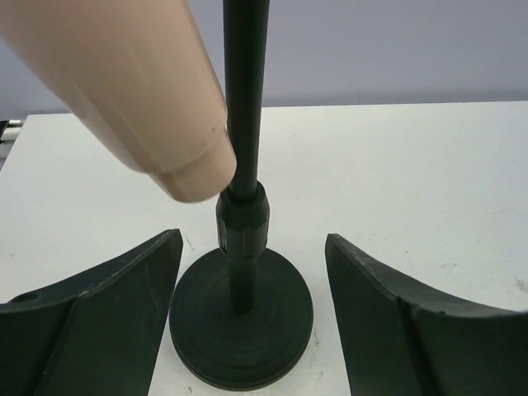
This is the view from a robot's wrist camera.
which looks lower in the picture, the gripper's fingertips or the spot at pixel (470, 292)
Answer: In the picture, the spot at pixel (470, 292) appears lower than the gripper's fingertips.
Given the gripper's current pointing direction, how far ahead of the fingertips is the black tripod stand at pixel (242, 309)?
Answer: Roughly 0.6 cm ahead of the tips.
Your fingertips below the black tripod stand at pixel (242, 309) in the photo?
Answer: No.
